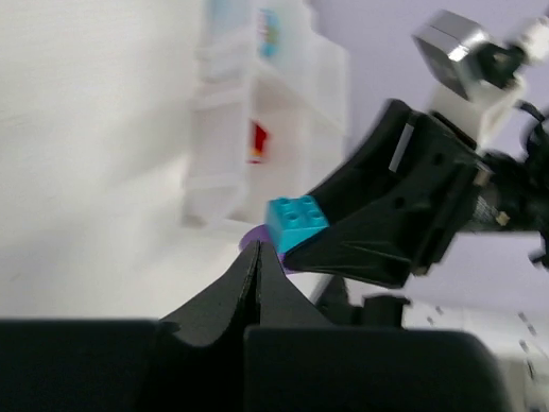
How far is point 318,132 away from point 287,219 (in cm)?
35.6

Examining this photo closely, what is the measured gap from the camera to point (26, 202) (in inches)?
12.02

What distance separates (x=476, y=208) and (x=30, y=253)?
1.011 ft

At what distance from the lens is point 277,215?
0.264 meters

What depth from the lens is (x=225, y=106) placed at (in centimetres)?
43.3

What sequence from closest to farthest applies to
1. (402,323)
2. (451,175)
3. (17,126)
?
(451,175) < (17,126) < (402,323)

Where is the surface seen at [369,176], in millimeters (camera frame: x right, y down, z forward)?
(64, -20, 280)

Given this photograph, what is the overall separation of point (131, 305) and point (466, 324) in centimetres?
41.8

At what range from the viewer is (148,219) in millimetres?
401

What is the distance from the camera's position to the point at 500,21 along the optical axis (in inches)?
24.16

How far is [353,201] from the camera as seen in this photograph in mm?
288

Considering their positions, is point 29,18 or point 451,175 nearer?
point 451,175

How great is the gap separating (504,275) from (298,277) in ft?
1.511

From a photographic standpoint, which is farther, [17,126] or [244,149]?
[244,149]

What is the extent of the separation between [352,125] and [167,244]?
0.499 metres

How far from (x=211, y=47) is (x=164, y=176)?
158mm

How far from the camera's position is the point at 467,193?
23.6 cm

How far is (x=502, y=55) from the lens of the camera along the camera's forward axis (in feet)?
0.701

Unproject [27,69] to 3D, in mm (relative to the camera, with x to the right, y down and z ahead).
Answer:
(-187, -103, 309)

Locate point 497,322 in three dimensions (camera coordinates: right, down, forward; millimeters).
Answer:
(284, 148, 527)

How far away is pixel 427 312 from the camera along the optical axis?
57.6 centimetres

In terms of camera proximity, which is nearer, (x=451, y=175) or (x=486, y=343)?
(x=451, y=175)

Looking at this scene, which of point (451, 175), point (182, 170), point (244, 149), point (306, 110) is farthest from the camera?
point (306, 110)
